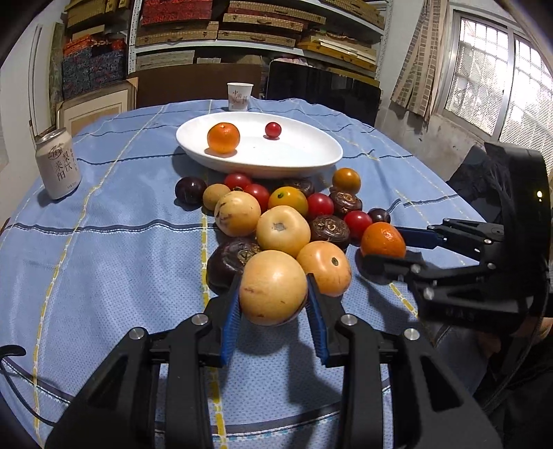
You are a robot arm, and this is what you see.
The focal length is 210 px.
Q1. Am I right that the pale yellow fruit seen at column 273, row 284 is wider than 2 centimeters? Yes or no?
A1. Yes

